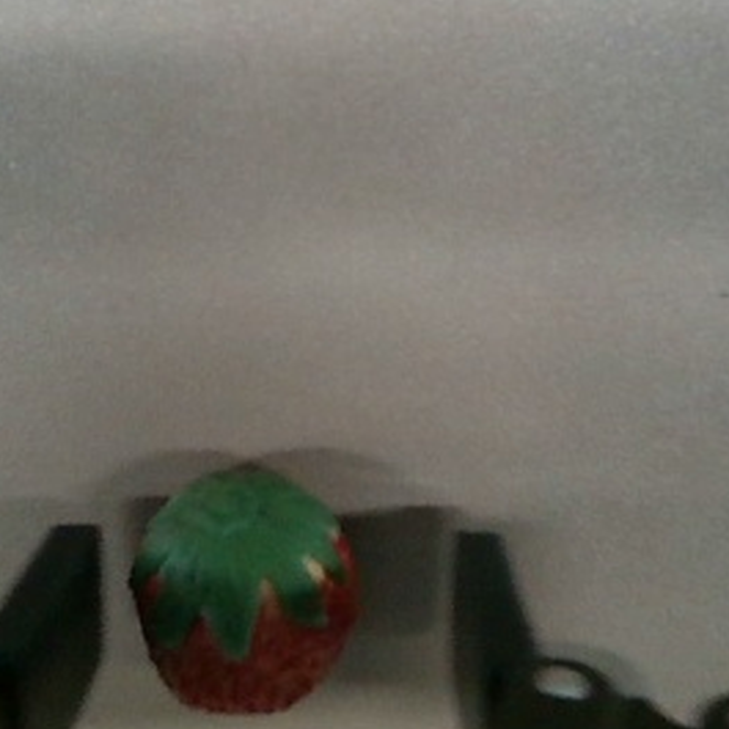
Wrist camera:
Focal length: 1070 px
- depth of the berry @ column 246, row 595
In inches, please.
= 5.4
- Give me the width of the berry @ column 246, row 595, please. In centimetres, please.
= 3.0
